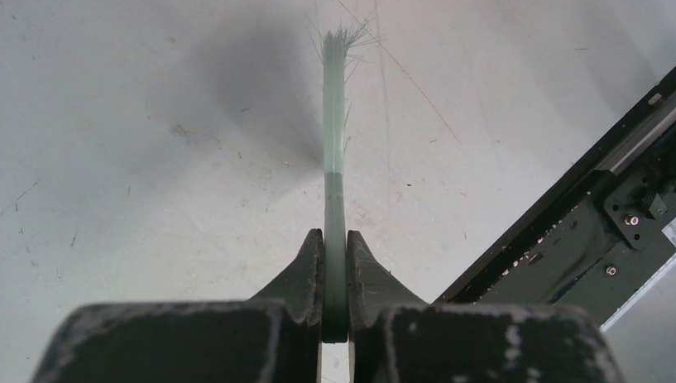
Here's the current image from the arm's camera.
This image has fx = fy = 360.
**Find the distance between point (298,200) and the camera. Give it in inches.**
The camera is 12.1 in from point (298,200).

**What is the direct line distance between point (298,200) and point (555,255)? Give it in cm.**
I get 25.7 cm.

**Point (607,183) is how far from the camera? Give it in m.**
Around 0.343 m.

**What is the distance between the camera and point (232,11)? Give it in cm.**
It's 28.7 cm away.

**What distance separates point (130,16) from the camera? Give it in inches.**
It's 11.0 in away.

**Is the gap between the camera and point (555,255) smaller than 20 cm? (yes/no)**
no

